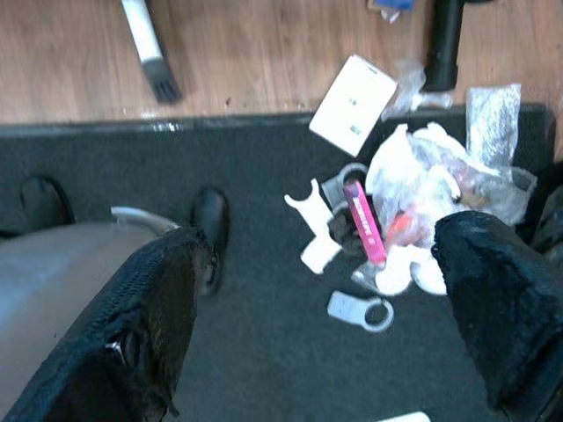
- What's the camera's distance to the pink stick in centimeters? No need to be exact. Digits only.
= 61
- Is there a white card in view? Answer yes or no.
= yes
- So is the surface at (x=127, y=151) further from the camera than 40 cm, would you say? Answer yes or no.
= yes
